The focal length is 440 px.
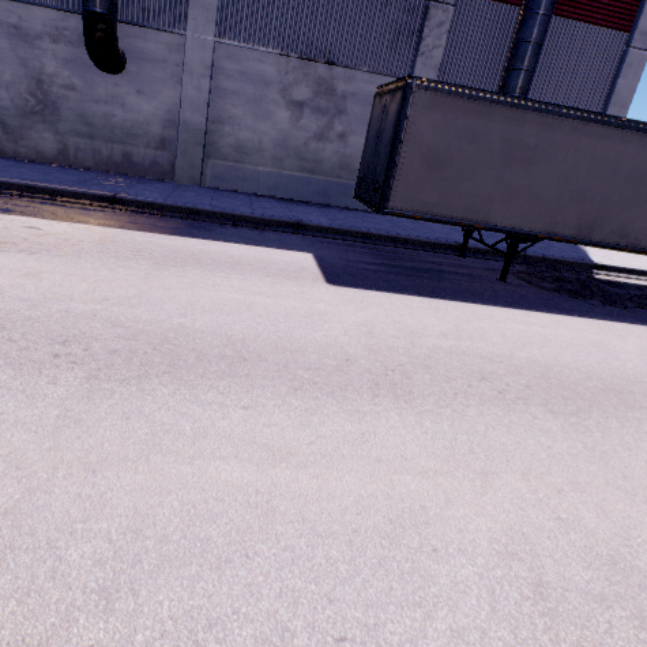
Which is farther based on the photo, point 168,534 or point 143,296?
point 143,296

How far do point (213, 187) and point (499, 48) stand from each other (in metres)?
11.7

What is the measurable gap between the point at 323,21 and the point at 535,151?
30.1 ft

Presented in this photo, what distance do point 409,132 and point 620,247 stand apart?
5.98 meters

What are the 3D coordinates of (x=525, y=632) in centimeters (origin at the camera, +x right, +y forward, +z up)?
(114, 282, -176)

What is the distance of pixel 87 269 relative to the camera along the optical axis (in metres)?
6.57

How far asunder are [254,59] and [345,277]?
10127mm

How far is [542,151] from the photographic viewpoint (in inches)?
380

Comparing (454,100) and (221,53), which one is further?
(221,53)

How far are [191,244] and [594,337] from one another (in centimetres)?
788

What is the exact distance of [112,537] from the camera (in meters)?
2.71

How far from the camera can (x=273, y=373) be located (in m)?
4.84

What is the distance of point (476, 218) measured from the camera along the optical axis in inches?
396

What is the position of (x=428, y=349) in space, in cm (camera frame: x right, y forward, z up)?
(144, 631, -32)

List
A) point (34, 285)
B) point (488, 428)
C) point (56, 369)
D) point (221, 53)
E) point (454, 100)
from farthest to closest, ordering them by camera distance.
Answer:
point (221, 53) → point (454, 100) → point (34, 285) → point (488, 428) → point (56, 369)

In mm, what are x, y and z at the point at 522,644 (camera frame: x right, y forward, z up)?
(1093, 2752, -1777)

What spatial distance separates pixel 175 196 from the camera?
12405 millimetres

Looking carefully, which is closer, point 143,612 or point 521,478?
point 143,612

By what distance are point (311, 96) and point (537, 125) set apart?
847 cm

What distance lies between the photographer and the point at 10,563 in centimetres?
243

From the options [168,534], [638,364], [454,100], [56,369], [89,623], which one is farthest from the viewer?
[454,100]

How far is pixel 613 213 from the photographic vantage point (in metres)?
10.5

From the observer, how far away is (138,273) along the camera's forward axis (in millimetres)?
6831
